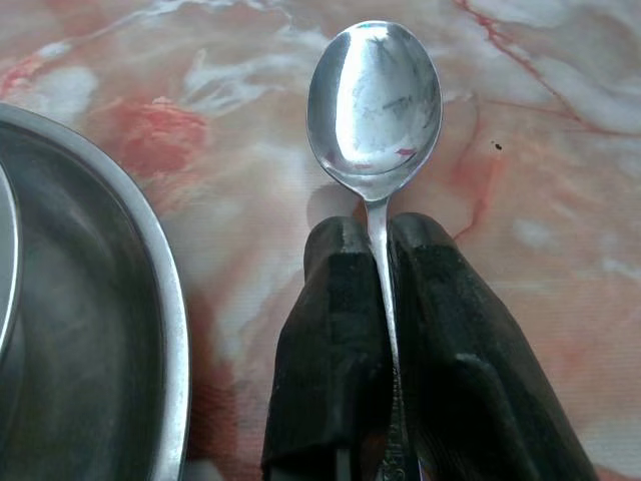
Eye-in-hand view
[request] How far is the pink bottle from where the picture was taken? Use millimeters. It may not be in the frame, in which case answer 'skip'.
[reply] skip
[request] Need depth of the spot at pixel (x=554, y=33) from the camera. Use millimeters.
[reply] It's 214 millimeters away.
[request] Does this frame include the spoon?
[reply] Yes.
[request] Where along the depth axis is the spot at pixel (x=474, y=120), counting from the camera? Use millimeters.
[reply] 170 millimeters, roughly.
